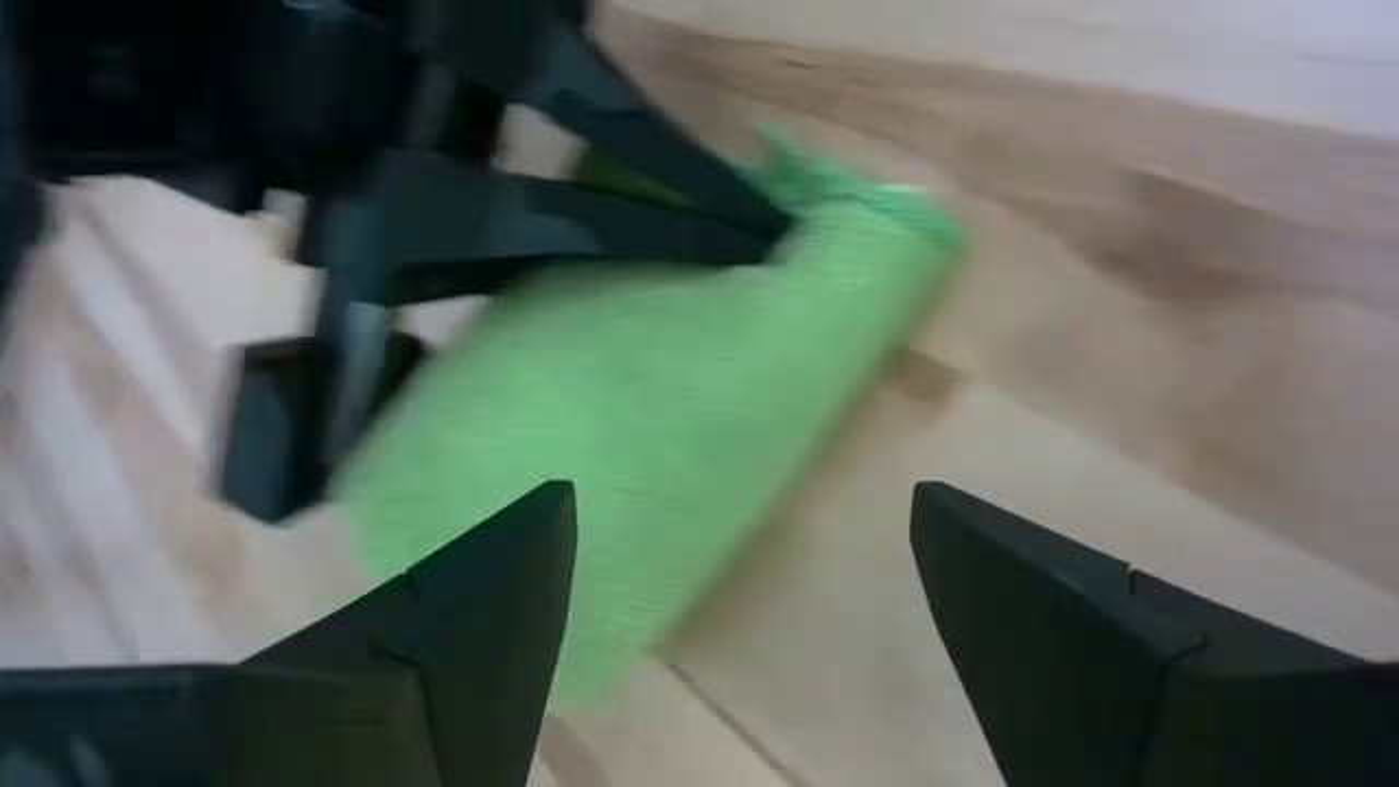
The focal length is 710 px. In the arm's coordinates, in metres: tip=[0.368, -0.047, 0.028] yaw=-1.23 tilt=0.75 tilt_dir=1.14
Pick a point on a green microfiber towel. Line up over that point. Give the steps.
Green microfiber towel: at (652, 381)
Spot straight below the gripper: (857, 510)
Error right in the picture ≈ -0.027 m
Error up in the picture ≈ 0.023 m
Picture right, in the arm's axes = (cos(yaw), sin(yaw)) = (cos(-1.23), sin(-1.23)) = (0.334, -0.942)
Picture up, in the arm's axes = (-sin(yaw), cos(yaw)) = (0.942, 0.334)
Move = error right · picture right + error up · picture up = -0.027 · (0.334, -0.942) + 0.023 · (0.942, 0.334) = (0.013, 0.033) m
Target = tip + move = (0.368, -0.047) + (0.013, 0.033) = (0.381, -0.014) m
Distance to move = √(0.013² + 0.033²) = 0.035 m
Lined up already (within 0.02 m)? 0.035 ≥ 0.02, so no
